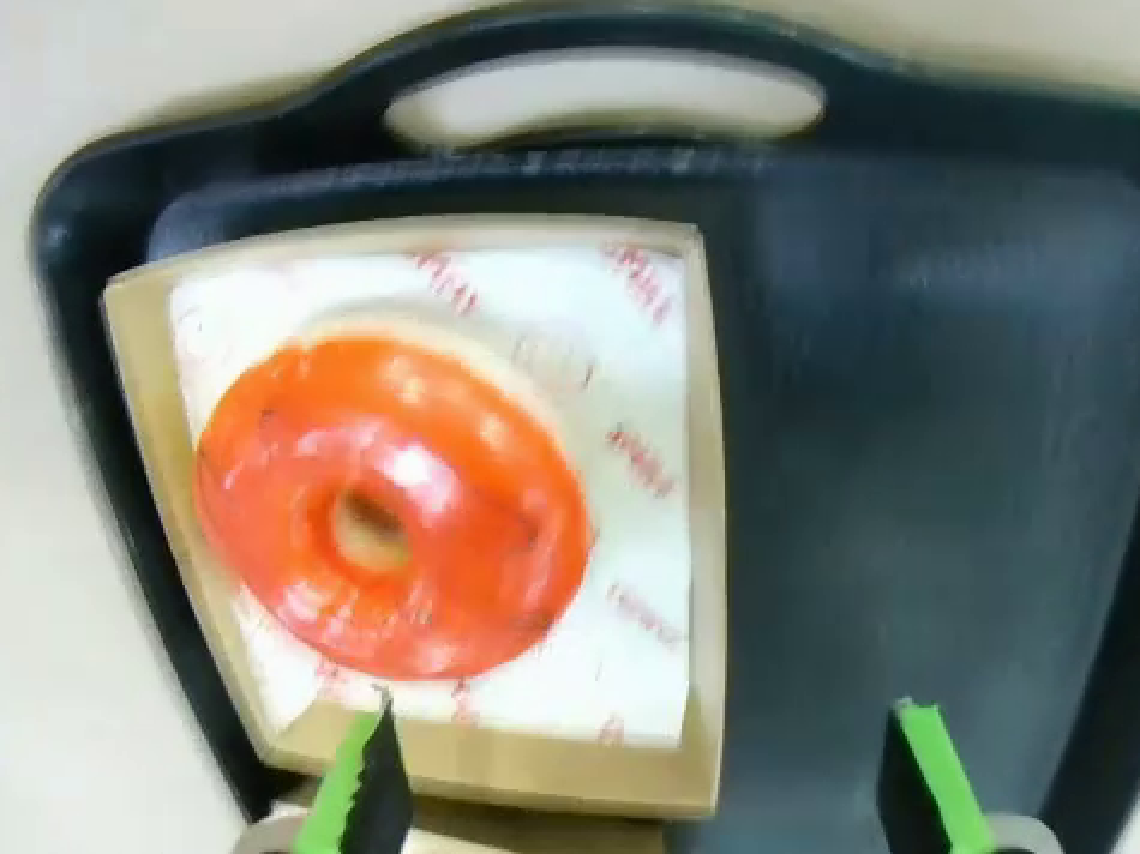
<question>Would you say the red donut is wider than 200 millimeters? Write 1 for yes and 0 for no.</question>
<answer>0</answer>
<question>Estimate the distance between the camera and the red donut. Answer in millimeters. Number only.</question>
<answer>180</answer>
